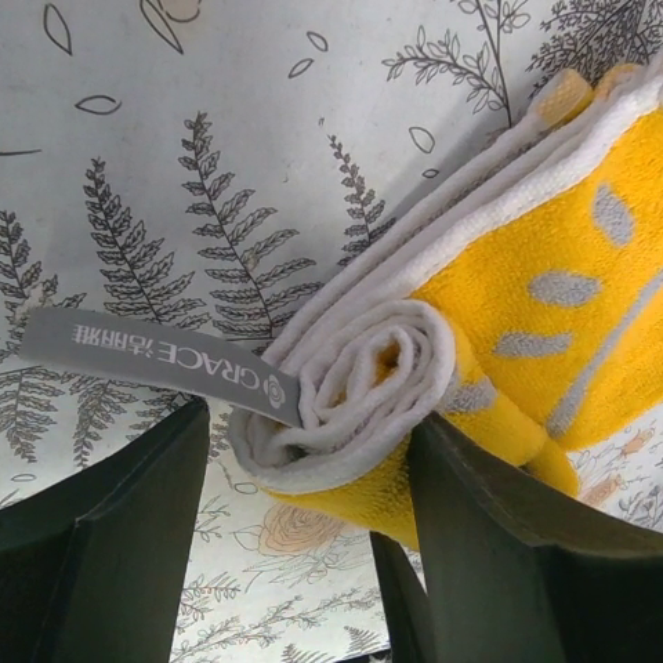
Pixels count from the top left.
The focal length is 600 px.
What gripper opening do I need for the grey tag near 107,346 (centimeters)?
roughly 1.2 cm

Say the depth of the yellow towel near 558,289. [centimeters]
roughly 14.6 cm

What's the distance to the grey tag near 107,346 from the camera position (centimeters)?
roughly 11.5 cm

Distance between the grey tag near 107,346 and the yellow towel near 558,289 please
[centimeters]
roughly 10.6 cm

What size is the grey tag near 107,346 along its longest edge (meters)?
roughly 0.057 m

